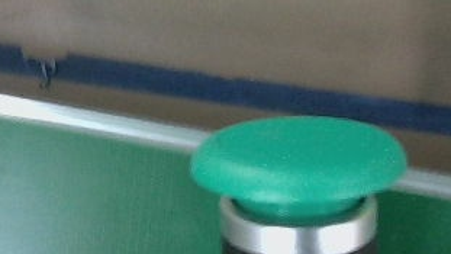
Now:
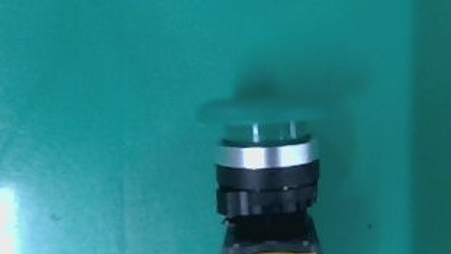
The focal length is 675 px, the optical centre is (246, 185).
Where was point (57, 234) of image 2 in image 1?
out of view
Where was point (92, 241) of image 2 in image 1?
out of view
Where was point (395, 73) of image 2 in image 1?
out of view
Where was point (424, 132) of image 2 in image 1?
out of view
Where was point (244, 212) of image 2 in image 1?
moved
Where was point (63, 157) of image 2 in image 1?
out of view
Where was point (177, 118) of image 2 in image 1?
out of view
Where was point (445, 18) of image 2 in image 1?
out of view
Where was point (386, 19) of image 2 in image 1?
out of view
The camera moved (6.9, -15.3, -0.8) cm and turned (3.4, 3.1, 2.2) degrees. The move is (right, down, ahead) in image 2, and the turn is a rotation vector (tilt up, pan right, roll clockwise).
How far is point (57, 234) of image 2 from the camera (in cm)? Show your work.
Match in image 1: out of view, so can't triangulate
Depth by eye ≈ 22.1 cm
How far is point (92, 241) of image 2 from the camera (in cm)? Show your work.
Match in image 1: out of view, so can't triangulate
Depth by eye ≈ 22.1 cm
